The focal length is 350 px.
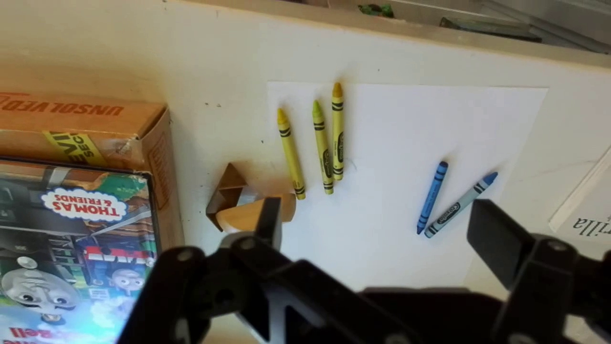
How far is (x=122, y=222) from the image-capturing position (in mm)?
261

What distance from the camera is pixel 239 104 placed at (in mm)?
276

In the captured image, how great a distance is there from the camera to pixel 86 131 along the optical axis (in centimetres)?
22.9

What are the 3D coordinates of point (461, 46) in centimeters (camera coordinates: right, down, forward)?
(11.1, -9.2, 25.4)

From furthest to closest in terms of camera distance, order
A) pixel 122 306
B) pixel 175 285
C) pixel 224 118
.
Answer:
pixel 122 306 → pixel 224 118 → pixel 175 285

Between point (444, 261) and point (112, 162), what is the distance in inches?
13.27

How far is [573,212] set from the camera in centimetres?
33.6

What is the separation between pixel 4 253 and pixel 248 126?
22.0 cm

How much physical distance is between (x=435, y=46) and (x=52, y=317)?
409 millimetres

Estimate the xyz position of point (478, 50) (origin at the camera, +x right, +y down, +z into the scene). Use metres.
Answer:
(0.123, -0.089, 0.254)

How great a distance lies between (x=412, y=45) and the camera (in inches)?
9.87

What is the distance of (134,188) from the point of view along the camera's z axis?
0.244 meters

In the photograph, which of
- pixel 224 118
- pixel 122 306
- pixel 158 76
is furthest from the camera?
pixel 122 306

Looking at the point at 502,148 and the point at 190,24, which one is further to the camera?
the point at 502,148

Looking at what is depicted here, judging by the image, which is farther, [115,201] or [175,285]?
[115,201]

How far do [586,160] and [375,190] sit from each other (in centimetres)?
18.7

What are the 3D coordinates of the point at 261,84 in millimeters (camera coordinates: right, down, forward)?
(-35, -68, 266)

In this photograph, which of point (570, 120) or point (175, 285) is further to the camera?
point (570, 120)

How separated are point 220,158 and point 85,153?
10.0 cm

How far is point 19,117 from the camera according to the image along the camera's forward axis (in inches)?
9.17

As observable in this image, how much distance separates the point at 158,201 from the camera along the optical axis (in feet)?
0.894

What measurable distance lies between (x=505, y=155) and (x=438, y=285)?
0.182 meters

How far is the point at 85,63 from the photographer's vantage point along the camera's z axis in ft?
0.838
